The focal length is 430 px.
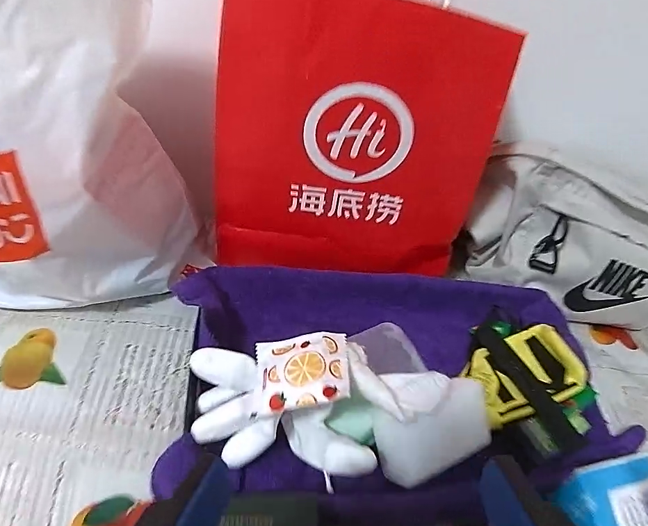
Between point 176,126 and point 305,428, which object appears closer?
point 305,428

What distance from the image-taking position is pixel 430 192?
361mm

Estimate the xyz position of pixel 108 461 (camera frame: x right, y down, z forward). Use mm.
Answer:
(-151, 127, 243)

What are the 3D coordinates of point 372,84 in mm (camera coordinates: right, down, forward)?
(34, -137, 304)

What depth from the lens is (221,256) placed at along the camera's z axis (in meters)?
0.403

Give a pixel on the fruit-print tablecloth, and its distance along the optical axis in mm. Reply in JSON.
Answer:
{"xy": [36, 423], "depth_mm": 252}

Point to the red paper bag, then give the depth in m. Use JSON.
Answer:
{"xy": [362, 130], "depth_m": 0.327}

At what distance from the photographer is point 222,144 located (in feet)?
1.098

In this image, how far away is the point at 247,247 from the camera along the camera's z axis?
396 millimetres

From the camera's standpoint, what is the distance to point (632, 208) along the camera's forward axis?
0.381m

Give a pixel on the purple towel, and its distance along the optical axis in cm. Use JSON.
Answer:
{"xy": [293, 312], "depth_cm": 36.8}

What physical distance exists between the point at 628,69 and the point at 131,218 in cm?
57.0

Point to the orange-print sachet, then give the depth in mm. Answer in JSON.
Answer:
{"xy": [300, 370], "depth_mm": 259}

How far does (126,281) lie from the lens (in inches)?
13.10

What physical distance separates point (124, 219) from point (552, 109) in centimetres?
46.5

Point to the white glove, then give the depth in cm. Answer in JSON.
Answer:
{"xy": [229, 415], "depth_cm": 24.2}

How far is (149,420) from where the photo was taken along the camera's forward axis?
27.4 cm

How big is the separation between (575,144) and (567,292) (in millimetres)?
205

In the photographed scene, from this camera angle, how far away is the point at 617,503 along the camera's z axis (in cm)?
20.0

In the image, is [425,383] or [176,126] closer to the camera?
[425,383]

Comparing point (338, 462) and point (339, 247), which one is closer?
point (338, 462)

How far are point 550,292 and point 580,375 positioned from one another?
0.443ft
